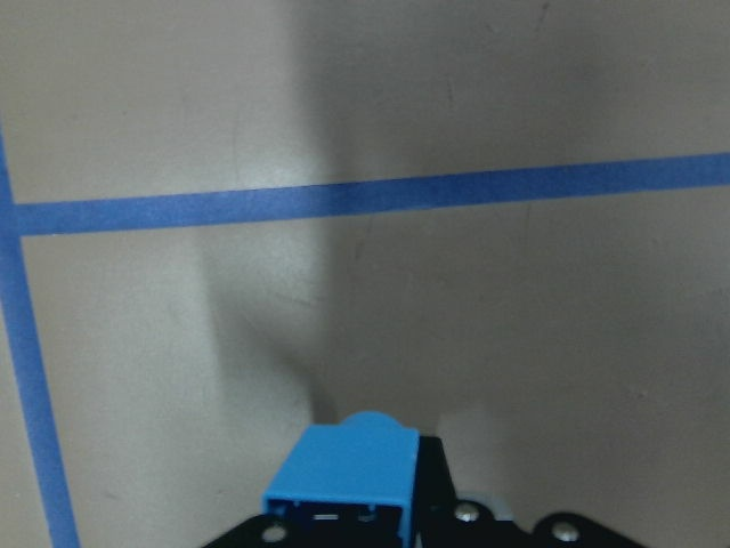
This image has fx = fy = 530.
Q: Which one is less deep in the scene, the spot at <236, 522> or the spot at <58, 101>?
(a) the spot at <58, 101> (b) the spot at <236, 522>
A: (a)
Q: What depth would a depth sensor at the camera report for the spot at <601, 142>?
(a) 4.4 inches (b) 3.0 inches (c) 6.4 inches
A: (c)
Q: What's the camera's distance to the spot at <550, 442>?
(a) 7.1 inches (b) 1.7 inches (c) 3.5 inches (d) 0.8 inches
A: (a)
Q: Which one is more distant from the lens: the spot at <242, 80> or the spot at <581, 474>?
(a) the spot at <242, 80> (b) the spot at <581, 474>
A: (b)
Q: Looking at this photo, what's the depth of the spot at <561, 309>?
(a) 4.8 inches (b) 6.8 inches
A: (b)
